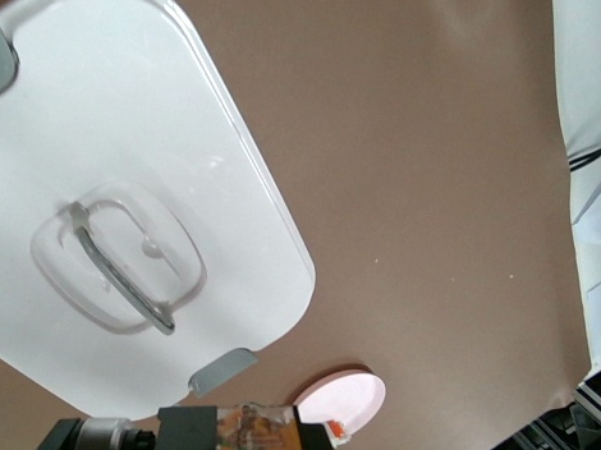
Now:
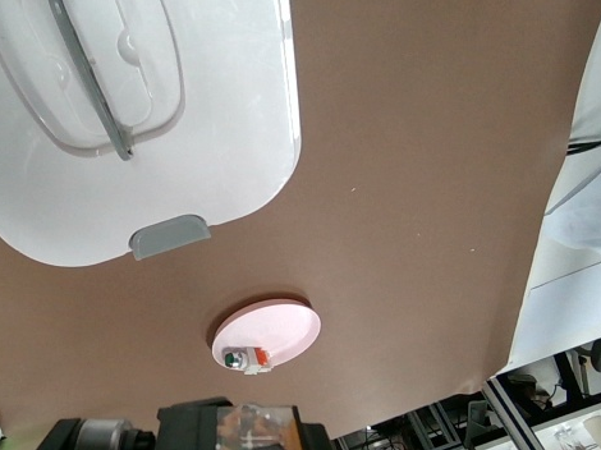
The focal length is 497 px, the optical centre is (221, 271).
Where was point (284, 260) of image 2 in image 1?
[331, 337]
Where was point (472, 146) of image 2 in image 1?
[475, 191]
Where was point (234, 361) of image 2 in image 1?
hidden
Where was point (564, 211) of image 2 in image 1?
[591, 216]
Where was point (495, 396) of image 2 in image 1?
[590, 403]
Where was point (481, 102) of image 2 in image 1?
[470, 155]
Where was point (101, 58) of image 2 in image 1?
[132, 261]
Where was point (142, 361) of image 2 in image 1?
out of view
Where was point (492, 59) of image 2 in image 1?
[466, 119]
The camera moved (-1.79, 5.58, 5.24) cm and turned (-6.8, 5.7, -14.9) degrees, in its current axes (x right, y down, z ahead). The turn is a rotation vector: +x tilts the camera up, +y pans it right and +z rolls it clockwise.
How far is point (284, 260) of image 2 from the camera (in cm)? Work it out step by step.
Same point in image 1: (331, 337)
Lens distortion: small
Corrected for the turn = (331, 337) rotated by (6.8, -5.7, 14.9) degrees = (267, 297)
Shift in y = 297 - 260 = 37 px
Pixels from centre = 297 - 271 = 26 px
Depth = (focal length * move down - pixels from centre * move ahead) / shift = (497 * 5.58 - 26 * 5.24) / 37 = (2773.26 - 136.24) / 37 = 2637.02 / 37 = 71.3 cm
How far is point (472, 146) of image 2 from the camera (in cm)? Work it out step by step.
Same point in image 1: (475, 191)
Lens distortion: small
Corrected for the turn = (475, 191) rotated by (6.8, -5.7, 14.9) degrees = (439, 196)
Shift in y = 196 - 146 = 50 px
Pixels from centre = 196 - 271 = -75 px
Depth = (focal length * move down - pixels from centre * move ahead) / shift = (497 * 5.58 - (-75) * 5.24) / 50 = (2773.26 - (-393)) / 50 = 3166.26 / 50 = 63.3 cm
